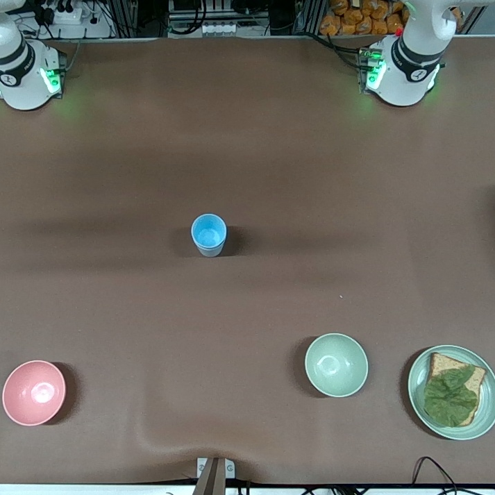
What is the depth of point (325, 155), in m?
1.21
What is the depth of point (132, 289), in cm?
109.9
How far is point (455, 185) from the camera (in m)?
1.18
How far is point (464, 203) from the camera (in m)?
1.16
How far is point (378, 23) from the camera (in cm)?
215.6
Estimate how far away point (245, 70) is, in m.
1.29
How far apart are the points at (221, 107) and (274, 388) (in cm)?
75.0
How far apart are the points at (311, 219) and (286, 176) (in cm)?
13.4
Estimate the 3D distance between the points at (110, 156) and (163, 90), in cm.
24.5
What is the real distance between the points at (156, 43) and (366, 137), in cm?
66.1
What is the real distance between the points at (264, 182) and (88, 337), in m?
0.58
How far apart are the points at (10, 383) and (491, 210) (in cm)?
121.6
